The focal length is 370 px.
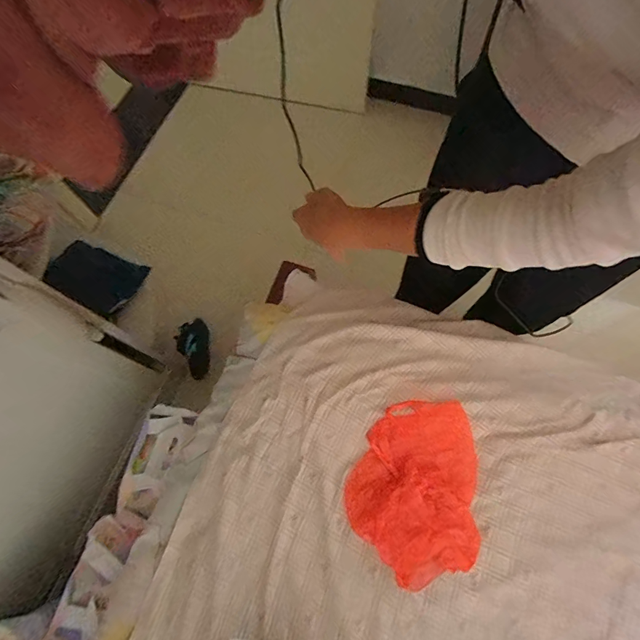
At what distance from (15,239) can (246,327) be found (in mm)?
451

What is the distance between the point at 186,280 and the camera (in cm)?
133.9

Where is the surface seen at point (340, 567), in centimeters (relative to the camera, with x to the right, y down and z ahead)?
(3.0, 37.5, 56.8)

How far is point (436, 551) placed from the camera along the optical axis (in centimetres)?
56.7

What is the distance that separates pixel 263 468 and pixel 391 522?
216 mm

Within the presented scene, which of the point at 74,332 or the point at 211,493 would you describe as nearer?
the point at 211,493

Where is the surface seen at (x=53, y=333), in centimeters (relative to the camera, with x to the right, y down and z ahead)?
(-50.6, 2.6, 71.0)

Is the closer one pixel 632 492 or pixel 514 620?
pixel 514 620

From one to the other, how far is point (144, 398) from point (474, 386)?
35.14 inches

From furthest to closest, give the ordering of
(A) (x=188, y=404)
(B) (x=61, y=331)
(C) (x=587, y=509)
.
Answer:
(A) (x=188, y=404) → (B) (x=61, y=331) → (C) (x=587, y=509)

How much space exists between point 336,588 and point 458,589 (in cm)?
17.9

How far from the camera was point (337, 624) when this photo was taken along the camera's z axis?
54.5 centimetres

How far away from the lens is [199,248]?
1.40 metres

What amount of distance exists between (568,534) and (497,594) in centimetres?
15.2

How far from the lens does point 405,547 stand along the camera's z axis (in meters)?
0.56

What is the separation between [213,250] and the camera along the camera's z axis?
1.40 metres

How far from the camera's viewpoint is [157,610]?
54.9 cm

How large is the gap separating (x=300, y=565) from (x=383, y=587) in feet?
0.42

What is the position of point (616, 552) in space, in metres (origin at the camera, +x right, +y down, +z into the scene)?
(0.463, 0.364, 0.586)

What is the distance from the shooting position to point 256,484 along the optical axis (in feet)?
1.98

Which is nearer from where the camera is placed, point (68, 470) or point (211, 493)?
point (211, 493)

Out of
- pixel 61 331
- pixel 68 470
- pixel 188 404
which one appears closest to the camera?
pixel 61 331

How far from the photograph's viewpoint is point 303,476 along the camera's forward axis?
1.997ft
